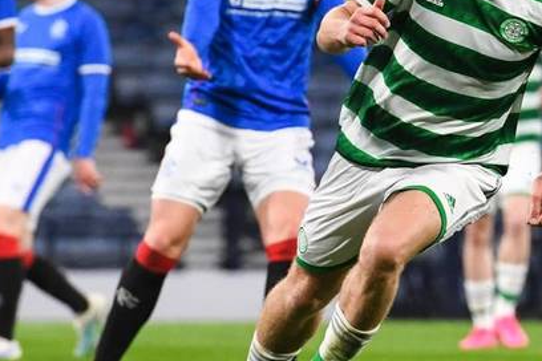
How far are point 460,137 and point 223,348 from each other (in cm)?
1332

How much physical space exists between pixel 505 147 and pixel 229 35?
3087mm

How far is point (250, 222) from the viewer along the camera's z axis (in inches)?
1351

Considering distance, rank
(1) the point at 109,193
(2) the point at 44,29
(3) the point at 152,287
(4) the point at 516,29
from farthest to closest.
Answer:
(1) the point at 109,193
(2) the point at 44,29
(3) the point at 152,287
(4) the point at 516,29

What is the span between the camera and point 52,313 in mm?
32520

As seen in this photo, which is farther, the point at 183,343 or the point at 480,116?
the point at 183,343

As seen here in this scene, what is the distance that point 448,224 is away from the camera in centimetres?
1152

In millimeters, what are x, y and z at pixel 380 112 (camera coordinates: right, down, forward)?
(330, -206, 11880)

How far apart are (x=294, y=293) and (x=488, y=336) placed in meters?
13.0

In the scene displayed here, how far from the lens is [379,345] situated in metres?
25.7

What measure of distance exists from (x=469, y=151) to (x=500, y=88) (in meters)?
0.23

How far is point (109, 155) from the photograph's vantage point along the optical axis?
130 ft

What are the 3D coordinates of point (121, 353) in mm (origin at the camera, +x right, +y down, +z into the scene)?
(-568, 659, 15002)

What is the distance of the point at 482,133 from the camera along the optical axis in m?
12.0

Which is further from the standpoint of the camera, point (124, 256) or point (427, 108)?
point (124, 256)

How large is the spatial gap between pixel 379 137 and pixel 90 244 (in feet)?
76.2

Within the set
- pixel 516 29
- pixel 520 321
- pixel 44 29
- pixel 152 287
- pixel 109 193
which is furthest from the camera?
pixel 109 193

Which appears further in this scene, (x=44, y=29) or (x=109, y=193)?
(x=109, y=193)

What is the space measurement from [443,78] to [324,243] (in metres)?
0.65

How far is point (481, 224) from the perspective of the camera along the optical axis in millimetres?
24749

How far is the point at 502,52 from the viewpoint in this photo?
38.4 ft

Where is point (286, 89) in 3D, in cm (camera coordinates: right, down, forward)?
(6, -35, 1524)

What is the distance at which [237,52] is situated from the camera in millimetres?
15090
